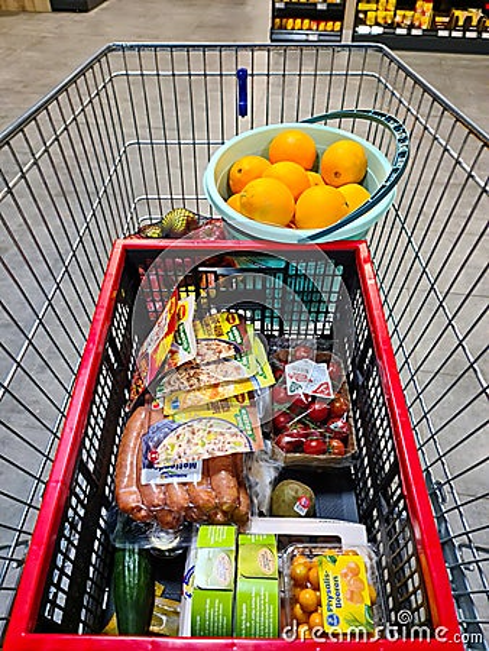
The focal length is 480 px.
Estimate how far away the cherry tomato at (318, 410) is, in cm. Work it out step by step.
Opposite edges: (318, 399), (318, 423)
Actual size: about 4.9 cm
Apparent size = 423 - 399 = 24 px
Depth = focal length * actual size / apparent size = 480 * 4.9 / 24 = 98.0 cm
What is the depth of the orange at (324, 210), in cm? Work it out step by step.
Opposite edges: (295, 207), (347, 207)
Actual size: about 10.6 cm
Apparent size = 347 - 295 = 52 px
Depth = focal length * actual size / apparent size = 480 * 10.6 / 52 = 97.8 cm
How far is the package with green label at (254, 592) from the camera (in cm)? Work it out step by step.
Opposite edges: (259, 534), (256, 638)
Actual size: about 15.3 cm
Apparent size = sqrt((259 - 256)^2 + (638 - 534)^2) = 104 px
Depth = focal length * actual size / apparent size = 480 * 15.3 / 104 = 70.6 cm
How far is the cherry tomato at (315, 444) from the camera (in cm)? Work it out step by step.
Opposite edges: (303, 446), (327, 446)
Actual size: about 4.9 cm
Apparent size = 327 - 303 = 24 px
Depth = focal length * actual size / apparent size = 480 * 4.9 / 24 = 98.0 cm
